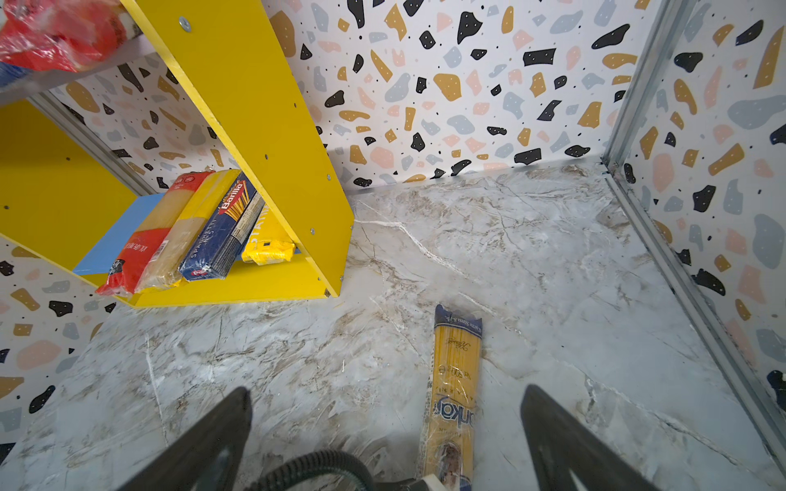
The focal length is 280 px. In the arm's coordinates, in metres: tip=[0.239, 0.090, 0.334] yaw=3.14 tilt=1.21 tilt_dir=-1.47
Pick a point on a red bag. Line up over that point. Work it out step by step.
Red bag: pixel (69, 26)
Spot straight below the gripper: (454, 472)
Offset right in the image ≈ -0.187 m
Offset up in the image ≈ 0.201 m
Image right, in the arm's axes = (cos(yaw), sin(yaw)) = (cos(3.14), sin(3.14)) = (-1.000, 0.002)
Image up, in the arm's axes = (-sin(yaw), cos(yaw)) = (-0.002, -1.000)
Move = offset right × image right + offset up × image up = -0.187 × (-1.000, 0.002) + 0.201 × (-0.002, -1.000) = (0.187, -0.201) m
Goal = tip + move = (0.239, 0.090) + (0.187, -0.201) = (0.426, -0.111) m
Distance to move = √(0.187² + (-0.201)²) = 0.275 m
Lined up before the move (within 0.02 m)? 0.275 ≥ 0.02, so no
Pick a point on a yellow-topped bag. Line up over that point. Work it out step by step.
Yellow-topped bag: pixel (268, 248)
Spot straight below the gripper: (454, 472)
Offset right in the image ≈ -0.208 m
Offset up in the image ≈ 0.232 m
Image right, in the arm's axes = (cos(yaw), sin(yaw)) = (cos(3.14), sin(3.14)) = (-1.000, 0.002)
Image up, in the arm's axes = (-sin(yaw), cos(yaw)) = (-0.002, -1.000)
Move = offset right × image right + offset up × image up = -0.208 × (-1.000, 0.002) + 0.232 × (-0.002, -1.000) = (0.208, -0.232) m
Goal = tip + move = (0.239, 0.090) + (0.208, -0.232) = (0.447, -0.142) m
Distance to move = √(0.208² + (-0.232)²) = 0.312 m
Lined up before the move (within 0.02 m)? 0.312 ≥ 0.02, so no
